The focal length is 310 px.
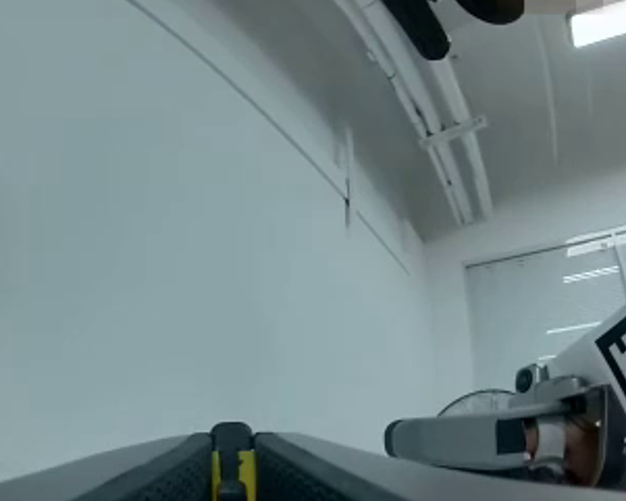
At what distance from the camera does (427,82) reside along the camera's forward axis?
1.556 metres

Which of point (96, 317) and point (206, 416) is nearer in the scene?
point (96, 317)

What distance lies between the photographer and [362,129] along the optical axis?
199.5 cm

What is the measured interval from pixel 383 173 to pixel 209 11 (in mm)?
1434

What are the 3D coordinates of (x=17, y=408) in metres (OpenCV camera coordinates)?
(-0.408, 0.224, 0.283)

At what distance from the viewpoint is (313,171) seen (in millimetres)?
1247

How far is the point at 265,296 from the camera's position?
821mm

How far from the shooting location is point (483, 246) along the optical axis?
225.1cm

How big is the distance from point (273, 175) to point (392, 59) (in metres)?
0.940

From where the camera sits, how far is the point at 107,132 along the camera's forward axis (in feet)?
1.728

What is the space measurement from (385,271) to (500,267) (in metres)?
1.065

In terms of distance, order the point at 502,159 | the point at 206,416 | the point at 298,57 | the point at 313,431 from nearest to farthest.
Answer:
1. the point at 206,416
2. the point at 313,431
3. the point at 298,57
4. the point at 502,159

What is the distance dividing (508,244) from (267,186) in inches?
76.92

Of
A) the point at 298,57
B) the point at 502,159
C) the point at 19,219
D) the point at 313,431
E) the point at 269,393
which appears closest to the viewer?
the point at 19,219

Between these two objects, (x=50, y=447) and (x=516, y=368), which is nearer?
(x=50, y=447)

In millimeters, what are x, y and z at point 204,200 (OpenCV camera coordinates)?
(-253, -124, 717)

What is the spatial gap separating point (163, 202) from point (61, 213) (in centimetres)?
22.2

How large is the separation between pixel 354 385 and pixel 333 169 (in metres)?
0.903

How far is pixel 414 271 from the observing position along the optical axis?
2.129 metres

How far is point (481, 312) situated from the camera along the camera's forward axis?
211.3cm

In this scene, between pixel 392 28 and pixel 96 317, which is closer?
pixel 96 317

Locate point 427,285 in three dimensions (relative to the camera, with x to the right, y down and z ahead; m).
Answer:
(0.835, 0.245, 2.312)

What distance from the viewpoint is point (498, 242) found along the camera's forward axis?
221.6cm
